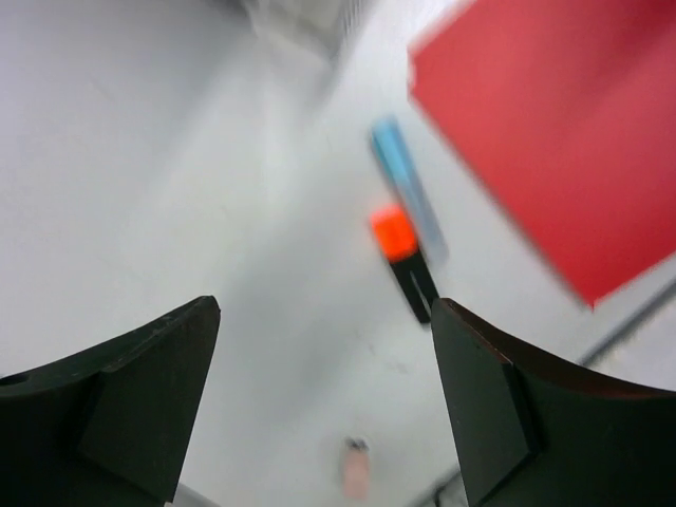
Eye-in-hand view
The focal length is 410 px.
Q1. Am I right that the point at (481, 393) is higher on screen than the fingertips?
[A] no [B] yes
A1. [A]

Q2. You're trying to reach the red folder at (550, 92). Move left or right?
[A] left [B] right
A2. [B]

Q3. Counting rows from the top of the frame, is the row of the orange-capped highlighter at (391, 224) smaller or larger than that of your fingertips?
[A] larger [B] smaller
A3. [B]

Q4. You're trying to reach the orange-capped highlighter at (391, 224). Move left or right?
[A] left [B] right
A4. [B]

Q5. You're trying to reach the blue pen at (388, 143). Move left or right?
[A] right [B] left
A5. [A]

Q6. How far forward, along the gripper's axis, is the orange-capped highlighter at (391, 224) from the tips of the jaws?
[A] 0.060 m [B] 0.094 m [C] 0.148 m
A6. [C]

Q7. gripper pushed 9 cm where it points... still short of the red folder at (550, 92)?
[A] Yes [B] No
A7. [A]

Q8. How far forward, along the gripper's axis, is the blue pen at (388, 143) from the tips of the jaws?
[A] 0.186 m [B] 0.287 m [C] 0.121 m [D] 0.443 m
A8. [A]

